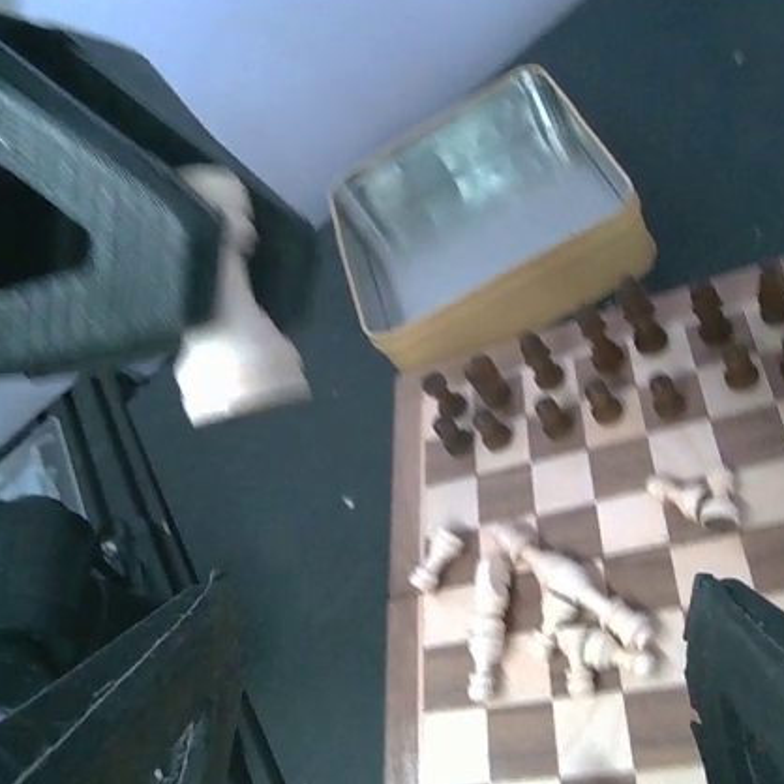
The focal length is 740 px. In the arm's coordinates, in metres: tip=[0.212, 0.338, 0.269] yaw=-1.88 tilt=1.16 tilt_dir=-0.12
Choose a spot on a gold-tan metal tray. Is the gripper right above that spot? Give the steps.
Gold-tan metal tray: pixel (497, 297)
Going straight down, the gripper lands: below the picture
Error right in the picture ≈ -0.067 m
Error up in the picture ≈ 0.267 m
Picture right, in the arm's axes = (cos(yaw), sin(yaw)) = (cos(-1.88), sin(-1.88)) = (-0.304, -0.953)
Picture up, in the arm's axes = (-sin(yaw), cos(yaw)) = (0.953, -0.304)
Move = error right × picture right + error up × picture up = -0.067 × (-0.304, -0.953) + 0.267 × (0.953, -0.304) = (0.275, -0.017) m
Target = tip + move = (0.212, 0.338) + (0.275, -0.017) = (0.487, 0.321) m
Length of the move = √(0.275² + (-0.017)²) = 0.276 m
Lined up (within 0.02 m)? 0.276 ≥ 0.02, so no
